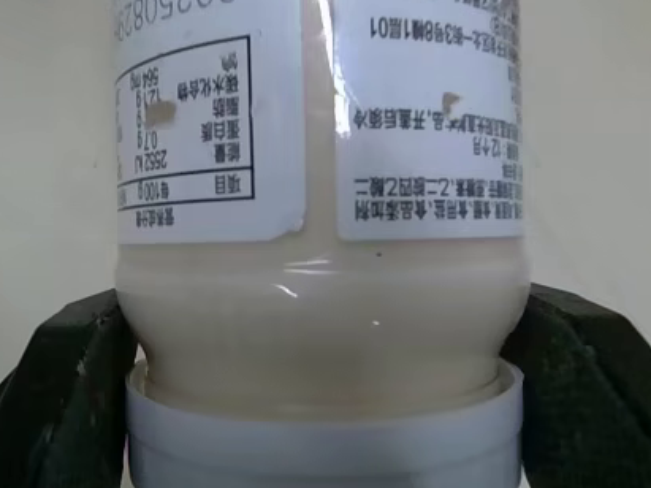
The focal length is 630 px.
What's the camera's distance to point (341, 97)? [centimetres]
I'd estimate 6.5 centimetres.
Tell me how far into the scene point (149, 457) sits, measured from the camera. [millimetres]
I'd say 72 millimetres.
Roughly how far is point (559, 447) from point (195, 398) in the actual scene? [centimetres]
Approximately 4.3 centimetres.
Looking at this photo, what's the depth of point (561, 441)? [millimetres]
Point (561, 441) sits about 76 millimetres away.
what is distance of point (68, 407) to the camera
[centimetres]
The camera is 6.1 centimetres from point (68, 407).
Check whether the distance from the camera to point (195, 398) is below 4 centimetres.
Nope.
